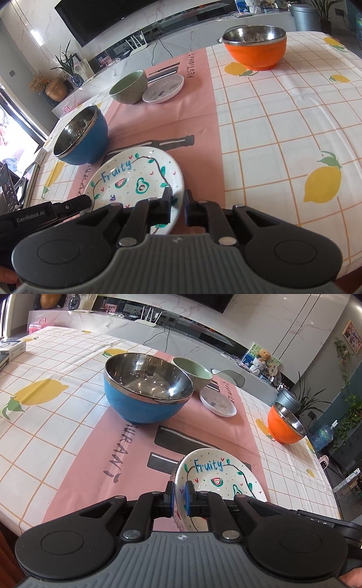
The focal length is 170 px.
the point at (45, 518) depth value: 10.6 cm
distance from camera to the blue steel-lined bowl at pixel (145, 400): 17.2 cm
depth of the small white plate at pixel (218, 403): 38.1 cm
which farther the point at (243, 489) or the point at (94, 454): the point at (243, 489)
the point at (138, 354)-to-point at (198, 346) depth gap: 104.8 cm
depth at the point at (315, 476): 39.6 cm
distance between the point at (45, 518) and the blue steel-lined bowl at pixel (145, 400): 15.8 cm
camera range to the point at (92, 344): 35.5 cm
